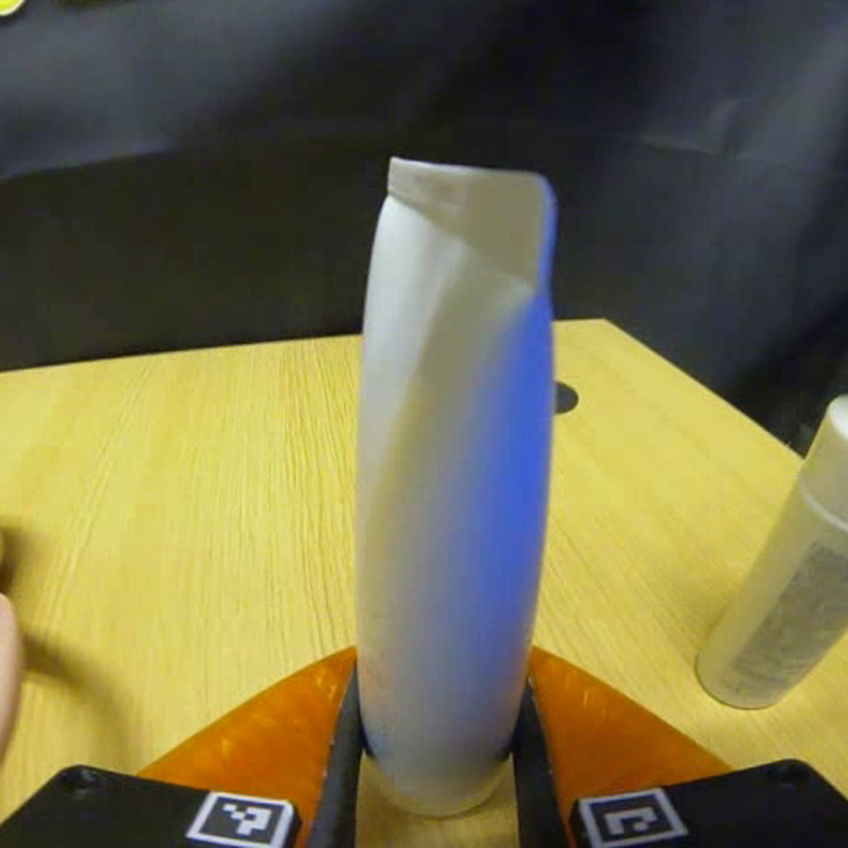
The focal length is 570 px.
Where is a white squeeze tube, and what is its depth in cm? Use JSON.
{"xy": [456, 391], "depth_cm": 7.4}
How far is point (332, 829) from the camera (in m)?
0.062
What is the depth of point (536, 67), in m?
0.359
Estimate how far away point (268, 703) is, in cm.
10.3
